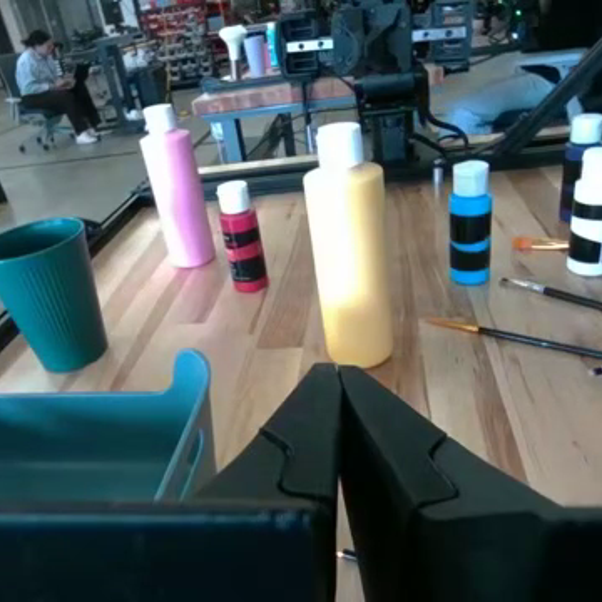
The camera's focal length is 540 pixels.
### The tall pink squeeze bottle at [168, 149] length?
16.2 centimeters.

### Edge to edge, how wide is the tall pink squeeze bottle at [168, 149]?
4.8 centimeters.

### Find the true width of the white cap at [338, 134].
2.6 centimeters.

### Can you tell how far the white cap at [338, 134] is from the camera?
31.8 centimeters.

